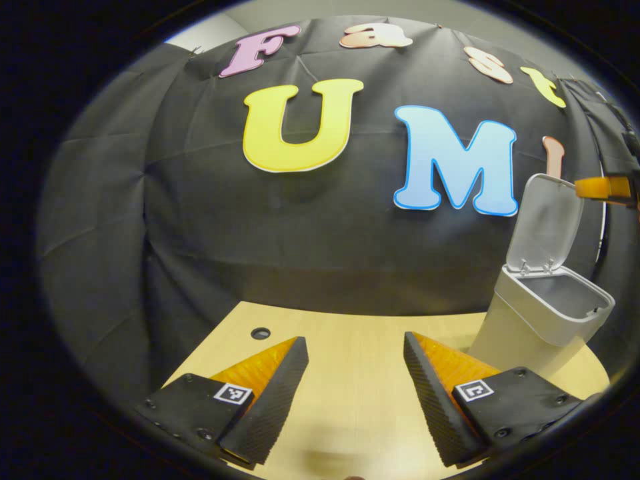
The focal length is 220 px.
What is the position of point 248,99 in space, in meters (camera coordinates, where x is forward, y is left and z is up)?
(0.500, 0.246, 0.493)

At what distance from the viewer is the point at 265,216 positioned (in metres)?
0.584

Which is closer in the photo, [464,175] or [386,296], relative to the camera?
[464,175]

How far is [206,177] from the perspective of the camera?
0.593m

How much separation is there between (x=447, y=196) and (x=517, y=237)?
0.251 meters

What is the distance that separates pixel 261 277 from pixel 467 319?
679 mm

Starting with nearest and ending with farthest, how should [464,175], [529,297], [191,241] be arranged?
[529,297] < [464,175] < [191,241]

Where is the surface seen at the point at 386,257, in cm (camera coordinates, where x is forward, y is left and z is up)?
(54.7, -17.6, -5.1)

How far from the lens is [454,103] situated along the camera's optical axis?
0.401m

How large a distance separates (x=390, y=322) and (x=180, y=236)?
0.795 meters

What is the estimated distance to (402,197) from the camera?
1.630 ft

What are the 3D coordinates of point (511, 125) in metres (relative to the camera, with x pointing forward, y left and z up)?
(0.363, -0.573, 0.429)

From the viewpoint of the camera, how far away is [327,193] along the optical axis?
0.536m

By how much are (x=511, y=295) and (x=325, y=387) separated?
0.413 meters

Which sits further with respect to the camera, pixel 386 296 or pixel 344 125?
pixel 386 296

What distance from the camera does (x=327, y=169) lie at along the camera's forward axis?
20.50 inches

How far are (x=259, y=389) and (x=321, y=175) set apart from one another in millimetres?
527

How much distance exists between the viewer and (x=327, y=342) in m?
0.504

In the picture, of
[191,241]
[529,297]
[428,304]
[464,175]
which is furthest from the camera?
[191,241]

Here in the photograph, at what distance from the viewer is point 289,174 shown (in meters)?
0.542

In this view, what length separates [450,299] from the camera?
0.536 meters

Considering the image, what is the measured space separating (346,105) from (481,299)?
30.32 inches

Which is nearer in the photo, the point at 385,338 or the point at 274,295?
the point at 385,338
